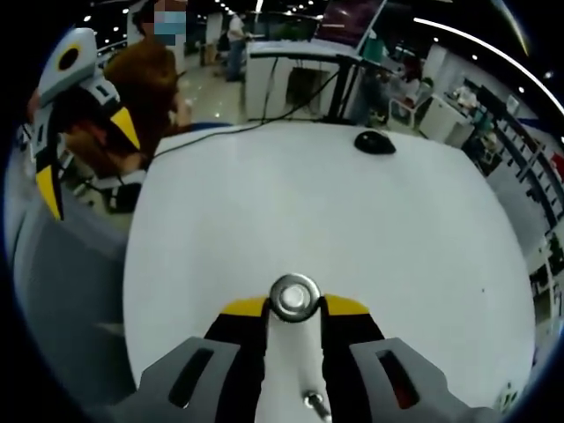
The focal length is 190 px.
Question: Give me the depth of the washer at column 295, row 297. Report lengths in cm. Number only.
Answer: 12.8

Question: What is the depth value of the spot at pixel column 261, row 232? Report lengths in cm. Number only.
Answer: 23.0

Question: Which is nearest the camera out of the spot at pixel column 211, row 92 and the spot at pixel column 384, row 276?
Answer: spot at pixel column 384, row 276

